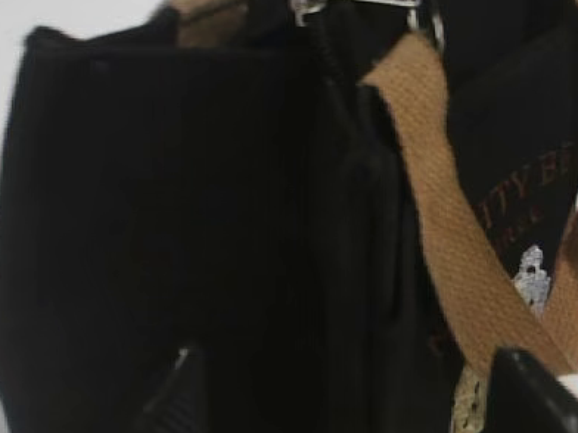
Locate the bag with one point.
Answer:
(157, 201)

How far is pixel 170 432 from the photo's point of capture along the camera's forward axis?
9.9 centimetres

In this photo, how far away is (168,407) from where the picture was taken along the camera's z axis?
99 millimetres

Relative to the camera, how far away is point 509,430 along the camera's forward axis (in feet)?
0.338

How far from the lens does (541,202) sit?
0.264 meters

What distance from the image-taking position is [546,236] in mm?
274

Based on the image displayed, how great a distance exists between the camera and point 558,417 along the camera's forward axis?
0.091 metres

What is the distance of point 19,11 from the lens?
0.477 metres
